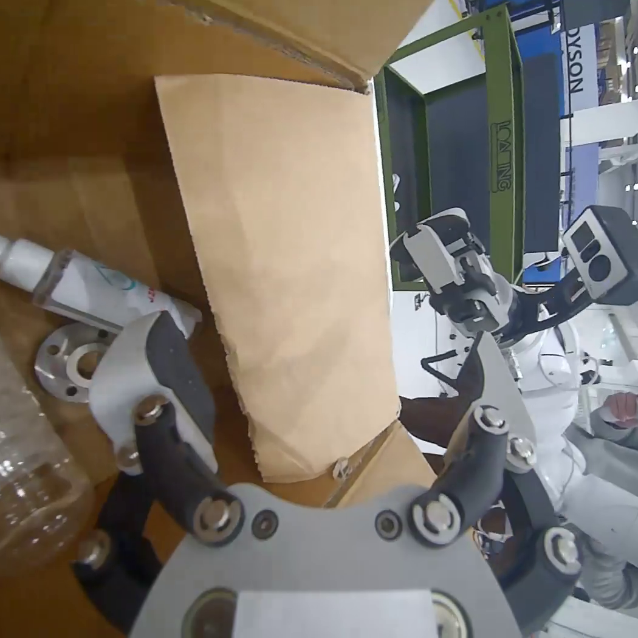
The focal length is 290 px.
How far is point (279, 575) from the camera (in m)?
0.05
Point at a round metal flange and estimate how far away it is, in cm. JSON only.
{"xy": [68, 356], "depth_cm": 17.2}
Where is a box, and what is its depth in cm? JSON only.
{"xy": [63, 157], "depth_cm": 16.9}
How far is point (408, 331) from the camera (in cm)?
223.4
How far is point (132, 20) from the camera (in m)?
0.09
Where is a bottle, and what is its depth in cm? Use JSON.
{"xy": [65, 282], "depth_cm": 15.3}
